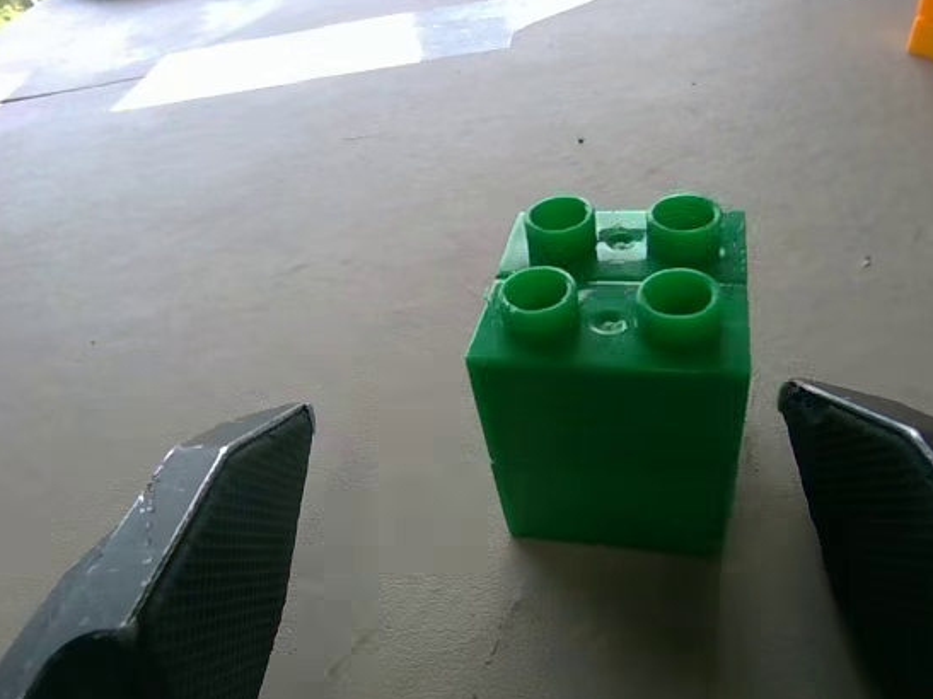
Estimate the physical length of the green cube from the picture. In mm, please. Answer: ~47 millimetres
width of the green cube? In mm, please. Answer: ~31 millimetres
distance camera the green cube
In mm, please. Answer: ~75 millimetres
